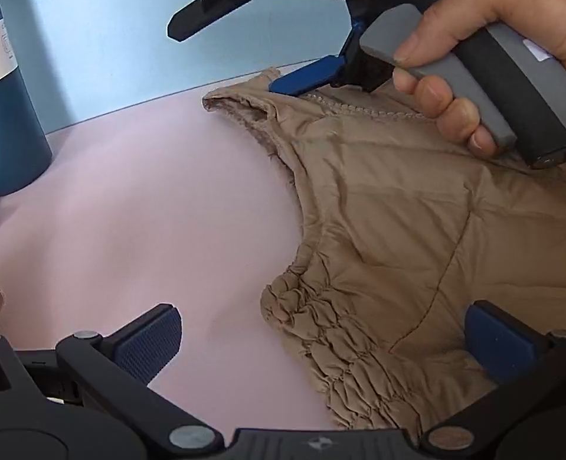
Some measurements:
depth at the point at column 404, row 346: 5.5 in
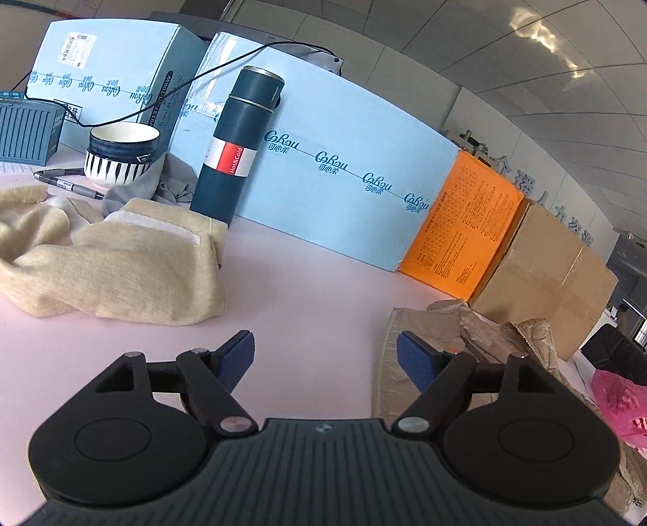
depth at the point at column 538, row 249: 21.9 in
